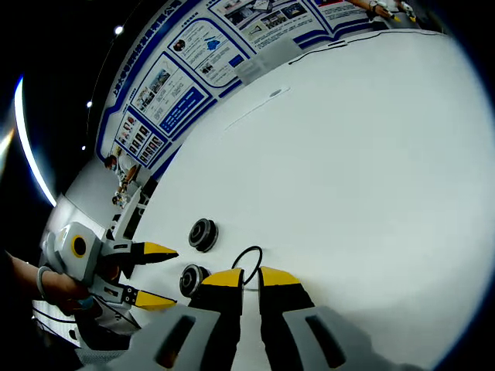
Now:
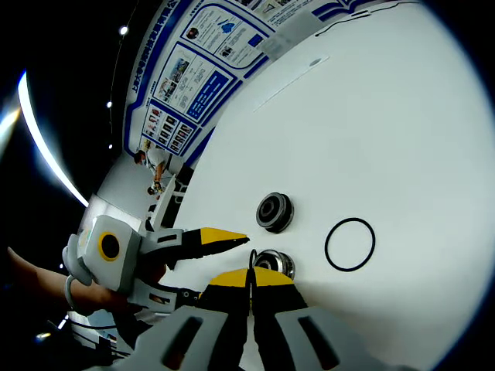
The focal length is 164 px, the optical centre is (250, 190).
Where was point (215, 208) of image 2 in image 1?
[166, 225]
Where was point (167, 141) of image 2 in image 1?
[137, 151]
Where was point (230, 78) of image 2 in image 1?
[205, 95]
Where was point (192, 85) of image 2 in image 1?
[169, 98]
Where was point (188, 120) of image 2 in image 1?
[160, 132]
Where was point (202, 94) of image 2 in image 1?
[176, 109]
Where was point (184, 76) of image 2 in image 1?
[163, 87]
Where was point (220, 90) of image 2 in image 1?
[194, 106]
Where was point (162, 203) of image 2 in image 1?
[126, 214]
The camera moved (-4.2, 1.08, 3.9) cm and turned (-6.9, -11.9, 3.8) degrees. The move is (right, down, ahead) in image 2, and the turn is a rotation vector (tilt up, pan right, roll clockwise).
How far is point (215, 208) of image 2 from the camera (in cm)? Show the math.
Match in image 1: (166, 225)
Lens distortion: too large to triangulate
Estimated depth ≈ 34.4 cm
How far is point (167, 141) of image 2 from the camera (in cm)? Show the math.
Match in image 1: (137, 151)
Lens distortion: too large to triangulate
Estimated depth ≈ 308.7 cm
